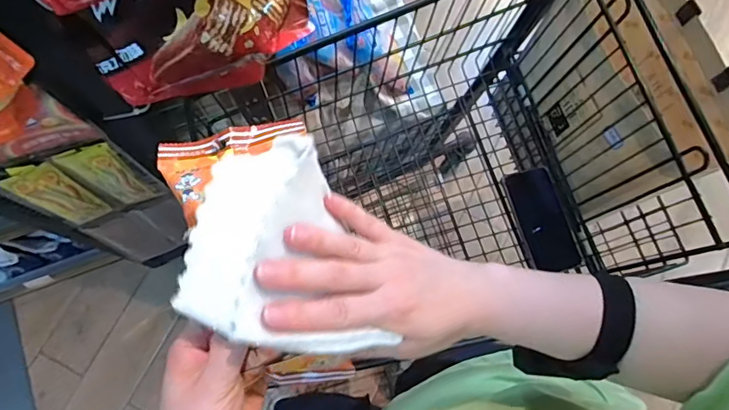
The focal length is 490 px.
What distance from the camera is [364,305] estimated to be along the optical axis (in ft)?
0.958

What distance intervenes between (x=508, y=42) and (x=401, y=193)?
601 millimetres

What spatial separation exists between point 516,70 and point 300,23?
1.486 ft

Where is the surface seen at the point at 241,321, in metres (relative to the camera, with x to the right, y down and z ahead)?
(-0.068, 0.065, 0.271)

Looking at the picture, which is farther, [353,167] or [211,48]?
[353,167]

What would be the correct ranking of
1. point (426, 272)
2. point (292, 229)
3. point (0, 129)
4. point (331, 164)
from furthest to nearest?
point (331, 164), point (0, 129), point (426, 272), point (292, 229)

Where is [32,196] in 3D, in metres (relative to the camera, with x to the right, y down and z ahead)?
(-0.523, -0.013, 0.772)

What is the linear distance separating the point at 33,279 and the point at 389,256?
1.429 m

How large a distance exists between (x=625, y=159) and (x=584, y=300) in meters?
0.414

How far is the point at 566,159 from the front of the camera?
0.786m

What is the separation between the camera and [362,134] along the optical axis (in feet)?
4.500

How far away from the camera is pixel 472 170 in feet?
4.821

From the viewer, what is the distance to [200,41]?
0.446 metres

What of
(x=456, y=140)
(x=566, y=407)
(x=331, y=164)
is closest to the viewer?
(x=566, y=407)

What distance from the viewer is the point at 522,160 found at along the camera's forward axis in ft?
3.087

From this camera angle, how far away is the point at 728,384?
0.305m

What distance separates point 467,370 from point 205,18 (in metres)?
0.447

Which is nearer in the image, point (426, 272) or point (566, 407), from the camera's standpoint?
point (426, 272)

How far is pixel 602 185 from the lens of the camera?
744 millimetres

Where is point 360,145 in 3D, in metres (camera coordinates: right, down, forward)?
(-0.012, -0.166, 1.376)

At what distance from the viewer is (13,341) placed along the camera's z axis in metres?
1.626

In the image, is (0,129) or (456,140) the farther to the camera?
(456,140)

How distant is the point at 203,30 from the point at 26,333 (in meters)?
1.496
